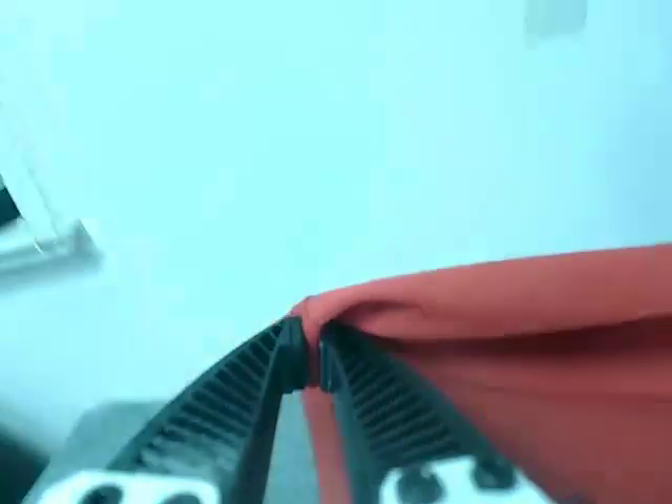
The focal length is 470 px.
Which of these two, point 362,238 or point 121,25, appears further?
point 362,238

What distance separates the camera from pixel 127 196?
54.9 cm

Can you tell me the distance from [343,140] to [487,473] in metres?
0.468

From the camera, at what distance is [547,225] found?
1.805 ft

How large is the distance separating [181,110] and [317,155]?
15.1cm

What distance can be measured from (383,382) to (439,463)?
27mm

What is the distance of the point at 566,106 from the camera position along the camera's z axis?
0.499 m

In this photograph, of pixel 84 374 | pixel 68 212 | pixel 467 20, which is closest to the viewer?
pixel 467 20

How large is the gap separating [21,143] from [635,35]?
65.5 cm

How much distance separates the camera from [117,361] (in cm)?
64.8

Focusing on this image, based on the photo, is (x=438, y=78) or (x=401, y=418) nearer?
(x=401, y=418)

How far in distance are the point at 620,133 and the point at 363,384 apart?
20.73 inches

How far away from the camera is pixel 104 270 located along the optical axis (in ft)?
1.942

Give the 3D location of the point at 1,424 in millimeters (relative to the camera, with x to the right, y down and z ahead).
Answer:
(-487, 250, 691)

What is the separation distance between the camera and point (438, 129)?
511 mm

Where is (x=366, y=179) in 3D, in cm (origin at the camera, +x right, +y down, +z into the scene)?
(3.6, -8.4, 53.4)

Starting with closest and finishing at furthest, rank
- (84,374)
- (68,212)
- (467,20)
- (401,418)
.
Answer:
(401,418) < (467,20) < (68,212) < (84,374)

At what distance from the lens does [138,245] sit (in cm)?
57.6

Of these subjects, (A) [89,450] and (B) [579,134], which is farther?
(A) [89,450]

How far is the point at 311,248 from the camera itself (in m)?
0.570

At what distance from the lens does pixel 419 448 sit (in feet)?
0.274

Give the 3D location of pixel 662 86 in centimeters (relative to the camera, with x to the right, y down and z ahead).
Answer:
(33.7, -17.2, 48.7)

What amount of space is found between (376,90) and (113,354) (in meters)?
0.482
